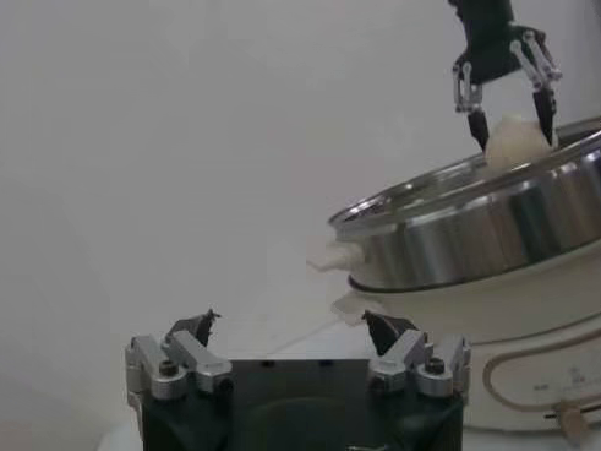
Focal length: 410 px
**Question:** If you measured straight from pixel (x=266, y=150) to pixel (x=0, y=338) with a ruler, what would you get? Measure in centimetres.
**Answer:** 52.5

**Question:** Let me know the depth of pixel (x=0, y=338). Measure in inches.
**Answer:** 22.9

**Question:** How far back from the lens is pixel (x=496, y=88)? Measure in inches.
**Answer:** 35.2

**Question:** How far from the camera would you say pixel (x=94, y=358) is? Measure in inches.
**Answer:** 24.5

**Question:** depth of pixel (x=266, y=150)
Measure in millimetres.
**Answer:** 715

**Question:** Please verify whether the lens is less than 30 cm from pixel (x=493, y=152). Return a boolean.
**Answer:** False

